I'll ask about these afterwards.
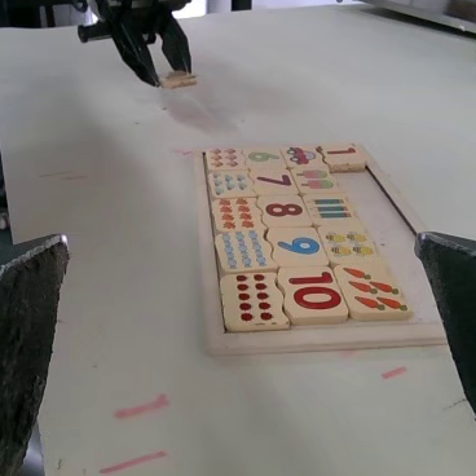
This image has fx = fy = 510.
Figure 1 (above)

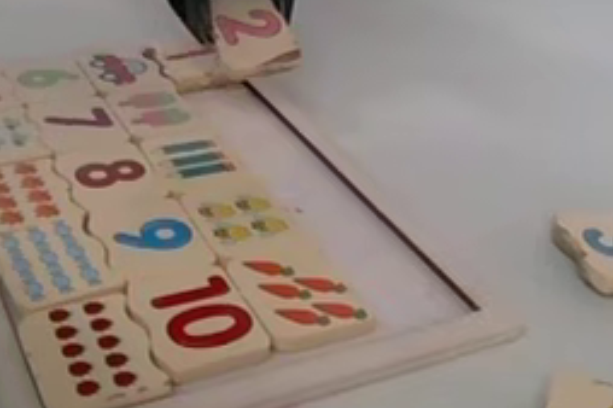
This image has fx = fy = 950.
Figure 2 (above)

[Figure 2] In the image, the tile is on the left.
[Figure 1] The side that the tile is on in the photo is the right.
